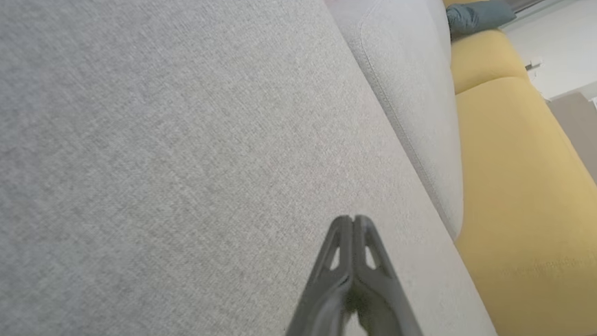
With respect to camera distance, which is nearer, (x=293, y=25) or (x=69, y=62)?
(x=69, y=62)

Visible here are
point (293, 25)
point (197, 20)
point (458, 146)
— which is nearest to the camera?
point (197, 20)

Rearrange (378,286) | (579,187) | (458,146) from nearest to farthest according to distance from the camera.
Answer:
(378,286), (579,187), (458,146)

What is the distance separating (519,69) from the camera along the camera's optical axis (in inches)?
60.48

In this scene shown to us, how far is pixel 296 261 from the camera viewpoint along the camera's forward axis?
19.5 centimetres

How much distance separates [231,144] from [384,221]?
16.4cm

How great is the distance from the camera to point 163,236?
146mm

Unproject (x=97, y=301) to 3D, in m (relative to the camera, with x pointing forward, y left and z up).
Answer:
(0.123, 0.069, -0.047)

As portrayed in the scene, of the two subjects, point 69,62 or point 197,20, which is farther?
point 197,20

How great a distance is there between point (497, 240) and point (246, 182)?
2.535ft

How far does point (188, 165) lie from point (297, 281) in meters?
0.086

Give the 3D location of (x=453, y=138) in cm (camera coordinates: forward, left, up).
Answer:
(89.6, -43.2, 8.5)

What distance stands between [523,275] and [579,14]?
2.639 meters

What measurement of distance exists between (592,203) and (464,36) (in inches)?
72.82

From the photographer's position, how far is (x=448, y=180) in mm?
722

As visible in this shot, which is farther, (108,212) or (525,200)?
(525,200)

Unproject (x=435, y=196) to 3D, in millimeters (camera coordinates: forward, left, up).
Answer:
(689, -293, -59)

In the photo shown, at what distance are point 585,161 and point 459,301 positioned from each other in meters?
1.222

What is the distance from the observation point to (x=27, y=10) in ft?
0.452

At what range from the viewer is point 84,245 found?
125 millimetres

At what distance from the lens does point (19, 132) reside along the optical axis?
123 mm

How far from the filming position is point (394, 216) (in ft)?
1.034

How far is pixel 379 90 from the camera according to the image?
1.970 feet
